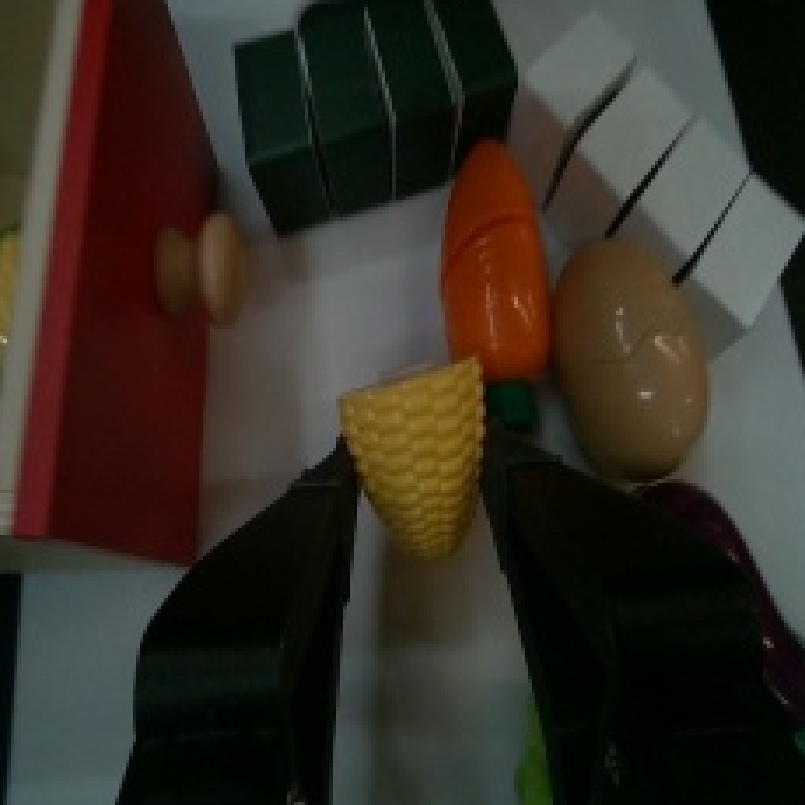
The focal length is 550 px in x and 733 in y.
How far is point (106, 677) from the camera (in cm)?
16.6
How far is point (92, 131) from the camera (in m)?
0.11
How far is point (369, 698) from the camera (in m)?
0.17
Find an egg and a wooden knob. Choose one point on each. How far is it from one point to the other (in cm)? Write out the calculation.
Egg: pixel (628, 355), depth ≈ 14.8 cm
Wooden knob: pixel (204, 271), depth ≈ 13.5 cm
Difference in the image plane ≈ 11.1 cm
Depth difference = 14.8 - 13.5 = 1.3 cm
Total distance = √(difference in the image plane² + depth difference²) = √(11.1² + 1.3²) = 11.2 cm
